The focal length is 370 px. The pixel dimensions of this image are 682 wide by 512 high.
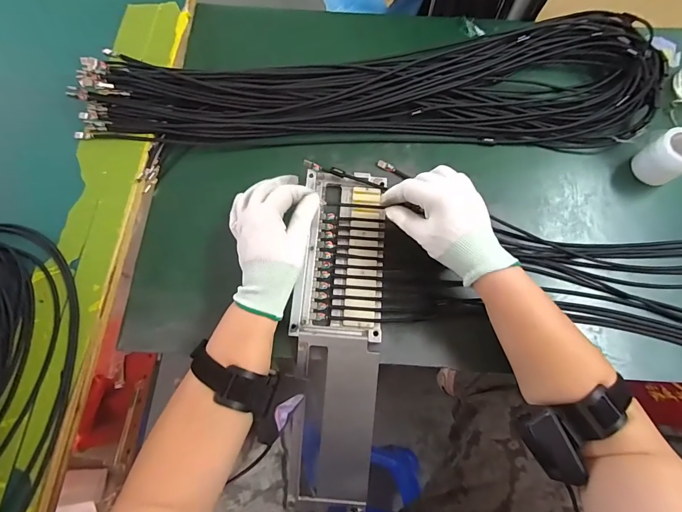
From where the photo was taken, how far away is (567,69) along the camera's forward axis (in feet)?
1.65

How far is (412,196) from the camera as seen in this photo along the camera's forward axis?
0.37m

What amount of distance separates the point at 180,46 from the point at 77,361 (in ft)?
1.39

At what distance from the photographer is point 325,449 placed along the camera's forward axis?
0.40 metres

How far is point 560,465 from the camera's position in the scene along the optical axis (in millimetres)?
317

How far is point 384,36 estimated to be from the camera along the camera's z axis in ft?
2.03

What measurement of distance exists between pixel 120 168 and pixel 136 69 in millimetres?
126

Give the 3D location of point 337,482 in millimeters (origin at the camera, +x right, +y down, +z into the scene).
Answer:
(-3, 248, 405)

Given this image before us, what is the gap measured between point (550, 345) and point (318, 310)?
227 millimetres

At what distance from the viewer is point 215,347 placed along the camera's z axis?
13.85 inches

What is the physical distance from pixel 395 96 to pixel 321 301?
279 mm

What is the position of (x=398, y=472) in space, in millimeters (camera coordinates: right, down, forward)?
(134, 505, 860)

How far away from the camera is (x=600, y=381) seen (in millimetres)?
324

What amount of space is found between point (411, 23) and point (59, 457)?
0.72 metres

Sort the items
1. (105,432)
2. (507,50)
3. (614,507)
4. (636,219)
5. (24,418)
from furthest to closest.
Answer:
1. (105,432)
2. (507,50)
3. (636,219)
4. (24,418)
5. (614,507)

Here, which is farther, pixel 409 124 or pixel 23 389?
pixel 409 124

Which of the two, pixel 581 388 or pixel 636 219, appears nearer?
pixel 581 388

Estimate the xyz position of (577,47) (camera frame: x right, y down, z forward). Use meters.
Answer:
(0.317, -0.279, 0.491)

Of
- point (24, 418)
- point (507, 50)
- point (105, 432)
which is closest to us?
point (24, 418)

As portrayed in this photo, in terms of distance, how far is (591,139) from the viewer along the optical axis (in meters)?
0.46

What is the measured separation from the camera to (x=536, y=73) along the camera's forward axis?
513 millimetres

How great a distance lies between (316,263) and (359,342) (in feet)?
0.33

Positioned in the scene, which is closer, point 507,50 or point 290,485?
point 290,485
